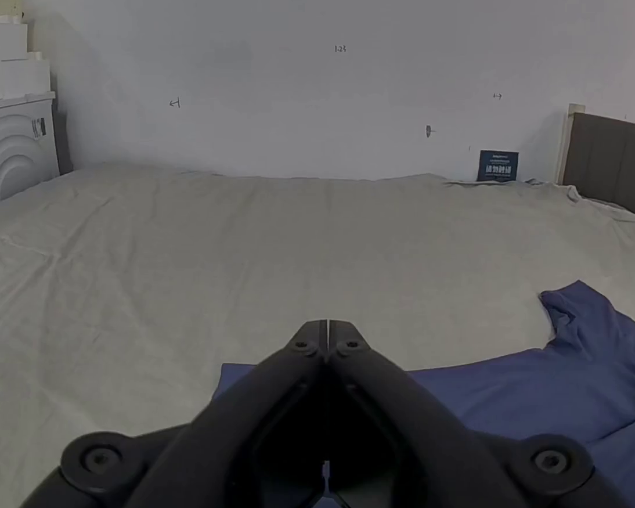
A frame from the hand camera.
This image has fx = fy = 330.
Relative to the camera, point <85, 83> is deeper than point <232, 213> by two hundred eighty-four millimetres.
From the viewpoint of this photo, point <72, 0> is eight hundred eighty-five millimetres away.
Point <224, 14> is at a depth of nine hundred thirty-two millimetres.
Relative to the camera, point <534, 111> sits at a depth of one thousand fifteen millimetres.
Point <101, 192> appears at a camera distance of eight hundred eighty millimetres.
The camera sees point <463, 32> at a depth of nine hundred six millimetres.
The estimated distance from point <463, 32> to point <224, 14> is eight hundred eighty-two millimetres.
